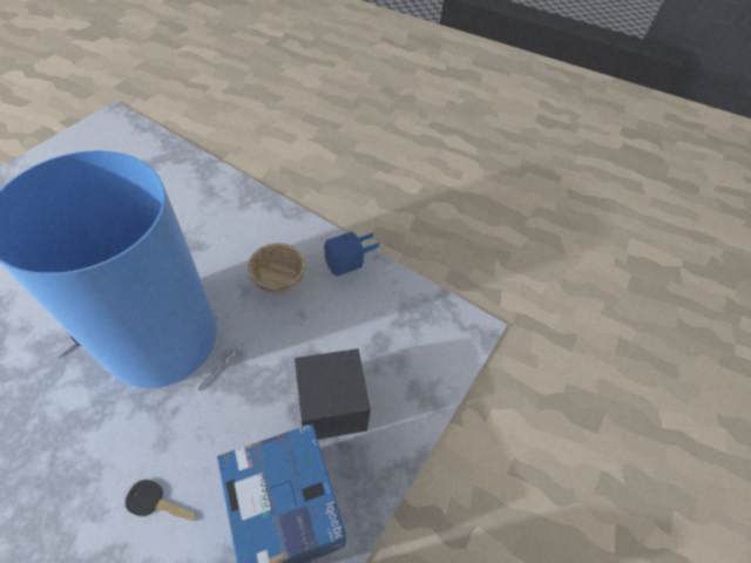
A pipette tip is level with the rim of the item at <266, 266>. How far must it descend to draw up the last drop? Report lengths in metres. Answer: 0.019
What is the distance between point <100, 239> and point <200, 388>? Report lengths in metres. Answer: 0.136
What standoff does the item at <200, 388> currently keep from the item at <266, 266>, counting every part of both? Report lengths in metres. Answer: 0.047
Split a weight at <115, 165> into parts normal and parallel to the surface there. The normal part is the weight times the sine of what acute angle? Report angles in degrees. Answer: 0
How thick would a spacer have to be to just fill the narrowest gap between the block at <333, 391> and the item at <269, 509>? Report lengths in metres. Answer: 0.006
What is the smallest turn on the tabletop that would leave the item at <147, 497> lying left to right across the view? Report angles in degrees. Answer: 20
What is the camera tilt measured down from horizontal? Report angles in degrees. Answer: 55
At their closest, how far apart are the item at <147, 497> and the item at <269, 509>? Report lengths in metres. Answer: 0.029
